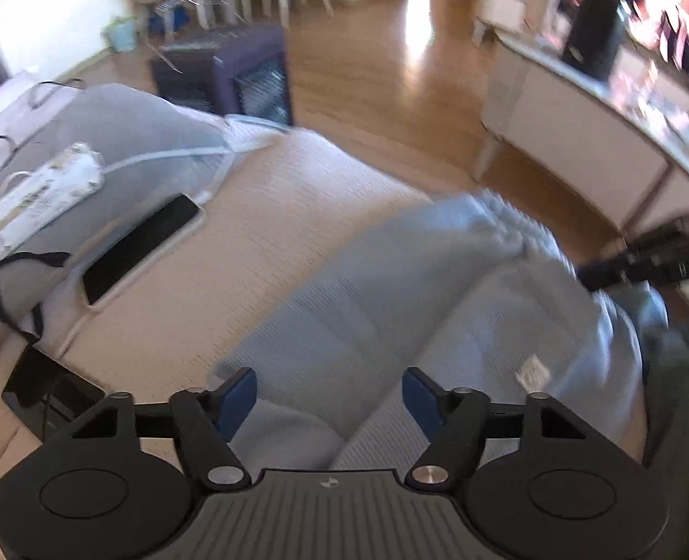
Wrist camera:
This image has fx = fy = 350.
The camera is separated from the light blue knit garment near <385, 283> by 9.4 in.
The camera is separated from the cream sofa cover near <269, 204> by 12.0 in.
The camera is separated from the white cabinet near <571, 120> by 23.4 in.
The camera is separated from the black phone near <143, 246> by 11.6 in.
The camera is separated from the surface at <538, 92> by 24.1 in.
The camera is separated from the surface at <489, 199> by 12.0 in.
